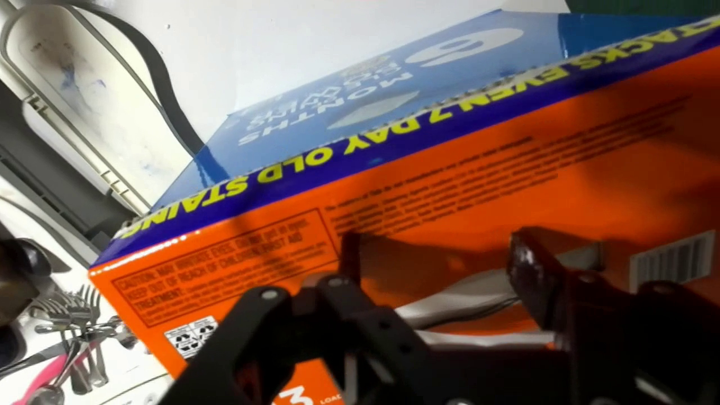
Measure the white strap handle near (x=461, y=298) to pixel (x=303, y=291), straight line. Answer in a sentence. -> The segment joining the white strap handle near (x=461, y=298) and pixel (x=303, y=291) has a length of 7.6 centimeters.
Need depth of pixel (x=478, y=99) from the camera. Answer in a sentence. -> The distance from the camera to pixel (x=478, y=99) is 16.8 centimeters.
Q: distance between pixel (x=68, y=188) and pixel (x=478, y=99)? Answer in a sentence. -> A straight line from pixel (x=68, y=188) to pixel (x=478, y=99) would be 48.2 centimeters long.
